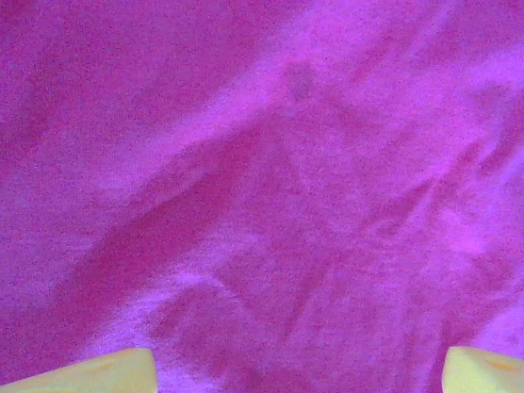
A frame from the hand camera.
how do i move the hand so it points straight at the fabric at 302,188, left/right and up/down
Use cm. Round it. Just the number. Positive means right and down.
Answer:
[0, -2]
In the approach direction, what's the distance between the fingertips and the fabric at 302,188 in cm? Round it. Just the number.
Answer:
7
